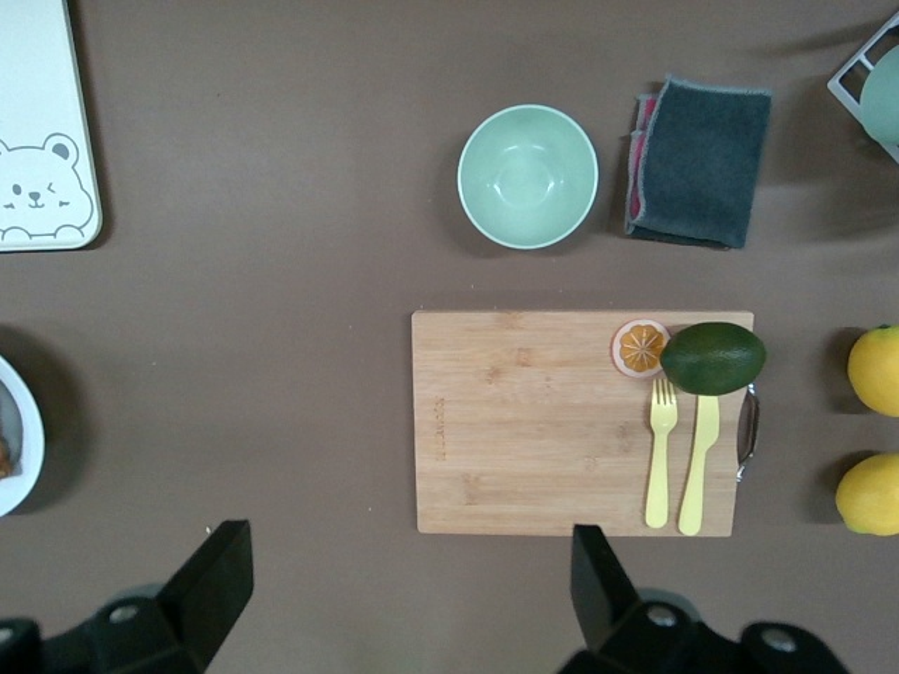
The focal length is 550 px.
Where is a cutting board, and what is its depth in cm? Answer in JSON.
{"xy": [535, 435], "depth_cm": 55.2}
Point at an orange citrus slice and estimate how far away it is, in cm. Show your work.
Location: (638, 343)
Edges: (631, 375), (646, 319)
Apparent size = sqrt((646 - 631)^2 + (375 - 319)^2) = 58 px
Actual size: about 5.6 cm
Depth = focal length * actual size / apparent size = 550 * 5.6 / 58 = 53.1 cm
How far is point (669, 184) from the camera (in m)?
0.489
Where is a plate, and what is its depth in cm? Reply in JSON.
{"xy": [20, 417], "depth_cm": 56.6}
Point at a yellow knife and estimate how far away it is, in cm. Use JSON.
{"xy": [707, 403], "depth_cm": 53.2}
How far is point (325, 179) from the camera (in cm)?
53.0
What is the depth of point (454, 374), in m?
0.546
